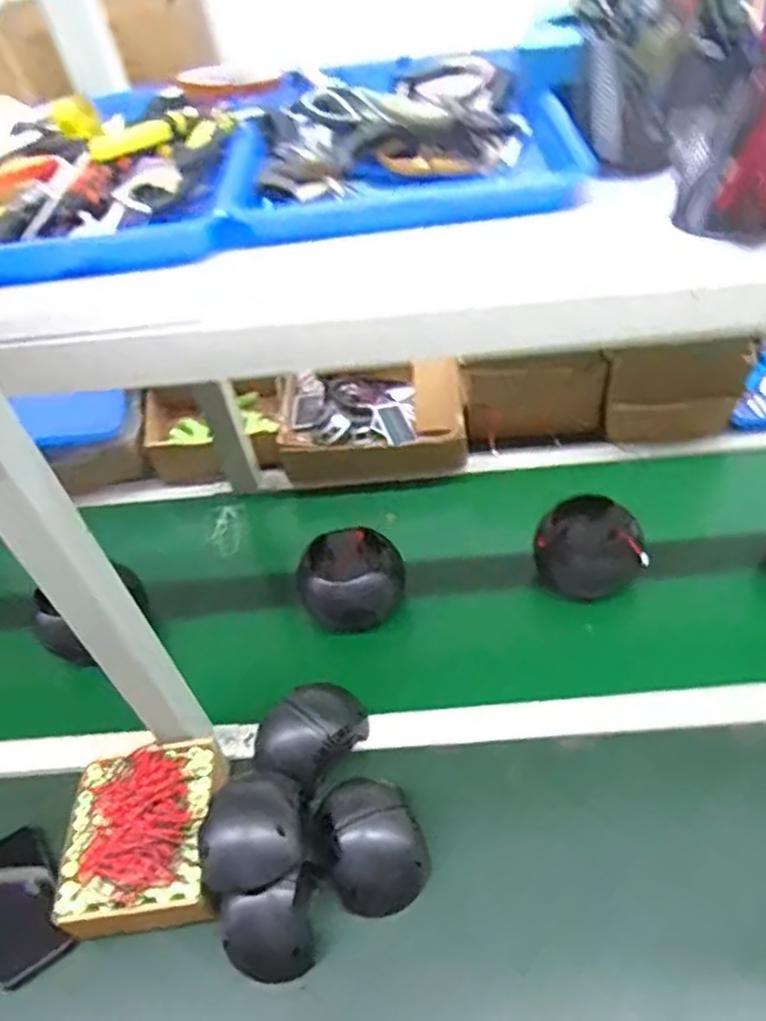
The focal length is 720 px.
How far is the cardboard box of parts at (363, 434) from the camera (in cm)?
113.4
